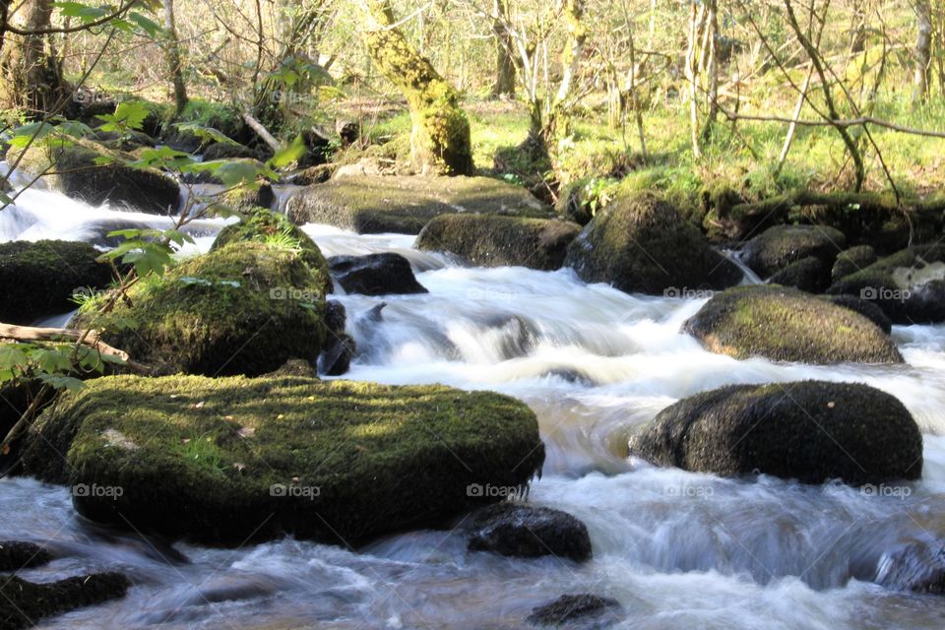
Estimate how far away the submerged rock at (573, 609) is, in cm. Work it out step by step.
Opposite edges: (532, 609), (617, 613)
Actual size ≈ 34.5 cm
Size in pixels = √((617 - 532)² + (613 - 609)²) = 85 px
Focal length ≈ 950 px
Depth = focal length × actual size / size in pixels = 950 × 34.5 / 85 = 385.6 cm
